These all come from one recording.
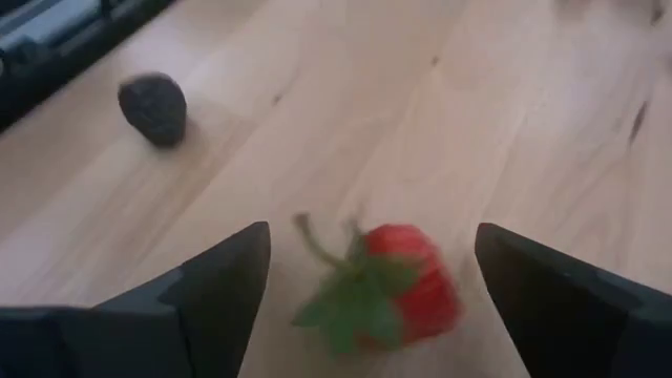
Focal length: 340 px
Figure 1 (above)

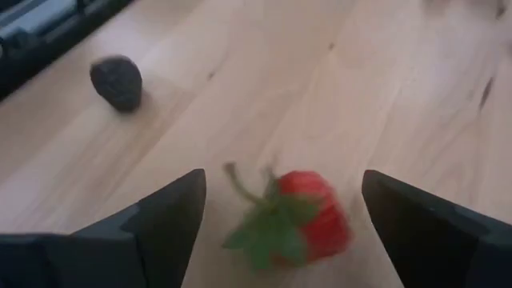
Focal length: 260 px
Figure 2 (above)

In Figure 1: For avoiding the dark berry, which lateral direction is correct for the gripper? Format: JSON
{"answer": "right"}

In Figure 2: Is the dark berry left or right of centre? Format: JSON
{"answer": "left"}

